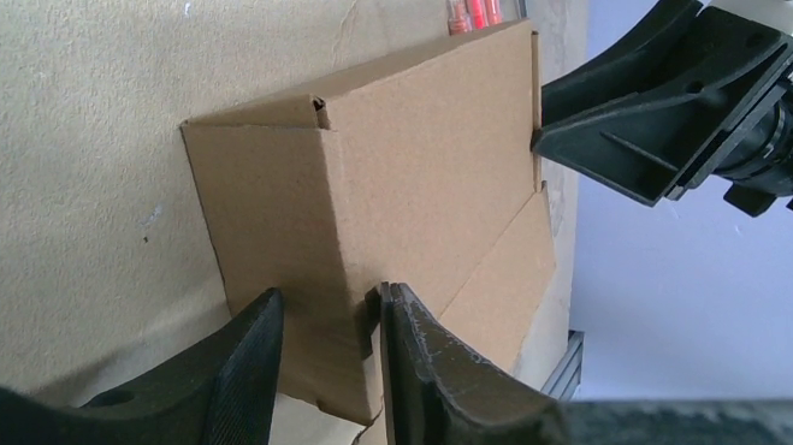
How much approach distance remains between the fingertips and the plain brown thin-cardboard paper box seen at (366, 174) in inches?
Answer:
0.7 inches.
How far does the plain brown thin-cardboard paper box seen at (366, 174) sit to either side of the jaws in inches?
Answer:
0.3 inches right.
